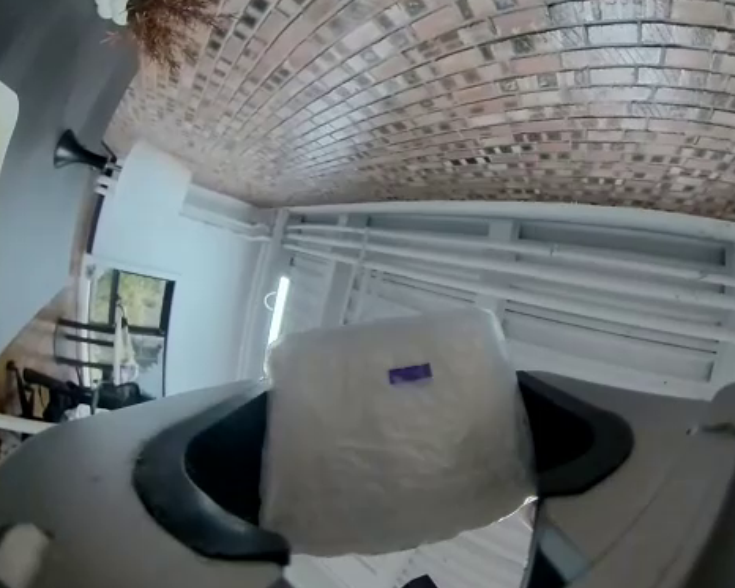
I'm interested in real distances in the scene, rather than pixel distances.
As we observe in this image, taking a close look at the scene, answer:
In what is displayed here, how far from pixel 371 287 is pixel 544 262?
1.73 metres

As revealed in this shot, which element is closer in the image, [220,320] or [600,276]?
[600,276]

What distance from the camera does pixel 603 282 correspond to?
921mm

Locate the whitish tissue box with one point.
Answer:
(391, 424)

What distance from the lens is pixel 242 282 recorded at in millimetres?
3689

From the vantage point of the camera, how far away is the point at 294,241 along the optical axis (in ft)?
10.28

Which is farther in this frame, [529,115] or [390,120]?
[390,120]

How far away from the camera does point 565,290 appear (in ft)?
4.02

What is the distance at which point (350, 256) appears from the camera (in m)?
2.25

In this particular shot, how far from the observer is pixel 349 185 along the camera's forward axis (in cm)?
159.1

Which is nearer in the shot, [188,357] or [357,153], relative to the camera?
[357,153]

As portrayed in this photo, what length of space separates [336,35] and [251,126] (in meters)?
0.82

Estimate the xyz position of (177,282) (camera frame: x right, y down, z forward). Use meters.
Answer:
(-2.740, -0.067, 2.973)

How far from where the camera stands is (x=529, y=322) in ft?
4.94

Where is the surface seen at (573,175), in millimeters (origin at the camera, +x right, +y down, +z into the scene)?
(822, -445, 668)

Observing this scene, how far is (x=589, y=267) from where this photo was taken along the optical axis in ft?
3.32

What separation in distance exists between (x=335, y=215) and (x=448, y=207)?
1.72 m

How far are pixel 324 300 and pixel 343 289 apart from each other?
25.5 cm
